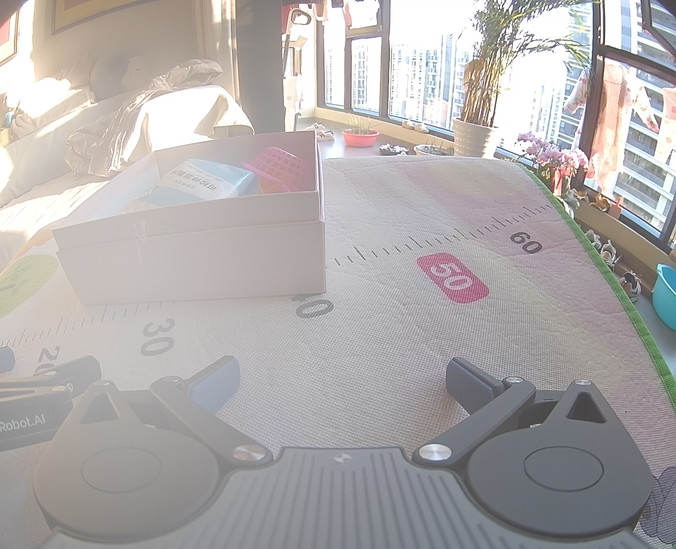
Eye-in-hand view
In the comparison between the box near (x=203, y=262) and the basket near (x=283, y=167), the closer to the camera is the box.
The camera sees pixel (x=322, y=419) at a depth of 134 mm.
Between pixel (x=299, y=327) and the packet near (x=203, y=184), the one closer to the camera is pixel (x=299, y=327).
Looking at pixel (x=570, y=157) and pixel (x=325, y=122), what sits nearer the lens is pixel (x=570, y=157).
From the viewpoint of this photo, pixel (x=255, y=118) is 1202 mm away.
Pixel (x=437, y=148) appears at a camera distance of 2098 mm.
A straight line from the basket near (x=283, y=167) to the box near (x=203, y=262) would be 133 mm long.
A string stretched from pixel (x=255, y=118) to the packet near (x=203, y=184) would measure 1217 mm.
